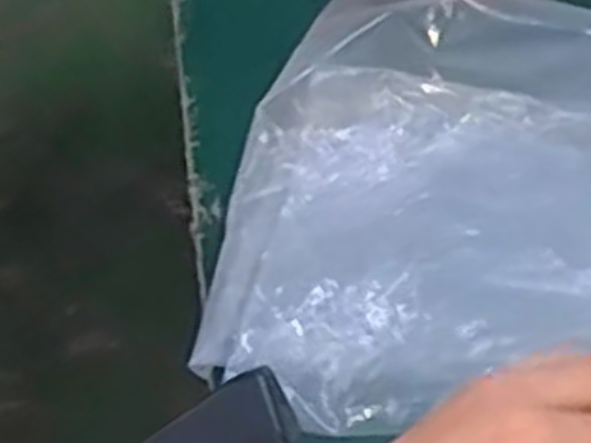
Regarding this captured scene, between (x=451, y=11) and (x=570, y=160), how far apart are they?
0.325 ft

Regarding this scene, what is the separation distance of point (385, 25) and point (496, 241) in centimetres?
13.3

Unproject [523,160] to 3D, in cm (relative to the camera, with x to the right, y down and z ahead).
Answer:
(12.1, -3.3, 52.0)

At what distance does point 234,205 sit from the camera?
0.528m

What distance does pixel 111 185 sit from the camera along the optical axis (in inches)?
63.62

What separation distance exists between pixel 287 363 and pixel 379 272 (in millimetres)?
64

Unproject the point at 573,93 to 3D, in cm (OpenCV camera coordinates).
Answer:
(14.8, -6.9, 52.0)

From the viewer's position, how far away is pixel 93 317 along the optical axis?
1470mm

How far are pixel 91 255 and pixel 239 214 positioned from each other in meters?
1.059

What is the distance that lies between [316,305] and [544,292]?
10.8 centimetres

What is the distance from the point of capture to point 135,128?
167.3 cm

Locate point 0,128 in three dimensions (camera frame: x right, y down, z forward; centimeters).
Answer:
(-45.8, -14.5, 171.2)

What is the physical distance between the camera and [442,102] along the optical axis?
1.768 ft

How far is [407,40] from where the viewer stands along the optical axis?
528 millimetres

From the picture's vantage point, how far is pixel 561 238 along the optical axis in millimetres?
479

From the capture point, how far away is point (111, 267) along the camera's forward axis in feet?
4.976

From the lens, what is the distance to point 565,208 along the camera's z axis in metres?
0.493
